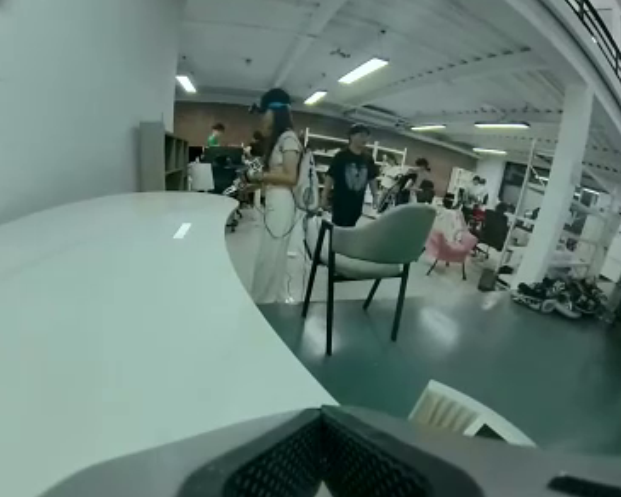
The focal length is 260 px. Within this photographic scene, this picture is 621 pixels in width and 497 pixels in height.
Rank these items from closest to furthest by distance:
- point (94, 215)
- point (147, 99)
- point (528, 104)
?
point (94, 215) → point (147, 99) → point (528, 104)

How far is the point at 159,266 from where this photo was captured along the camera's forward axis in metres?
0.266

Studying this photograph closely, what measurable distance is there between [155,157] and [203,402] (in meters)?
1.446

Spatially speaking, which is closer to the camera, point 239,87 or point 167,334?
point 167,334

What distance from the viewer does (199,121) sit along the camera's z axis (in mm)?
4900

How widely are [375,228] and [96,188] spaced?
3.556ft

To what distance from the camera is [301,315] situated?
1.492m

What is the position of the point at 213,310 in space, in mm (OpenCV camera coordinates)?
(-81, 51, 203)

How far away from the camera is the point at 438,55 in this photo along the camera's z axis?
9.269 ft

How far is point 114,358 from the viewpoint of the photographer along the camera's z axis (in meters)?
0.134

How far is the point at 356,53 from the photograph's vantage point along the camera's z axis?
323.4 centimetres

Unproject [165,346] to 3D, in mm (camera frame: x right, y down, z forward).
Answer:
(-99, 64, 154)

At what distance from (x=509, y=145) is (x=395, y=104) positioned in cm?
253.4

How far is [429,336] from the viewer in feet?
4.806

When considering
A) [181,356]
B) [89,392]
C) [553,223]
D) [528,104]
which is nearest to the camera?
[89,392]

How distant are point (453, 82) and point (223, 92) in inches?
164.74

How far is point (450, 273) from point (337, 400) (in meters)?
3.029

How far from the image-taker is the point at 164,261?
0.280 metres

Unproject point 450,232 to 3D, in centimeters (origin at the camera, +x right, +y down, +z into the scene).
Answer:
(189.9, -25.5, 327.7)

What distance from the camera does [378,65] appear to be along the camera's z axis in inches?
110.72

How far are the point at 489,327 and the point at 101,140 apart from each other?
2.517 m

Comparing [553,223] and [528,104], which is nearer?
[553,223]

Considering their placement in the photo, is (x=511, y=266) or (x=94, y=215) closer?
(x=94, y=215)
